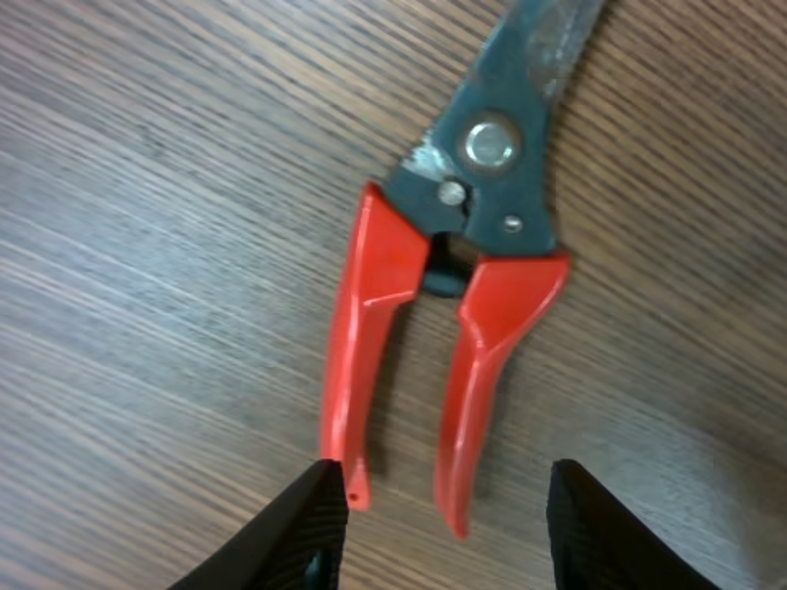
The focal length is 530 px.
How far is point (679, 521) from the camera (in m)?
0.17
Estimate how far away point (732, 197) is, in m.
0.13
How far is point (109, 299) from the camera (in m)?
0.15
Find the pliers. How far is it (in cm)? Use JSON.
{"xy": [459, 190], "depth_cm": 12.0}
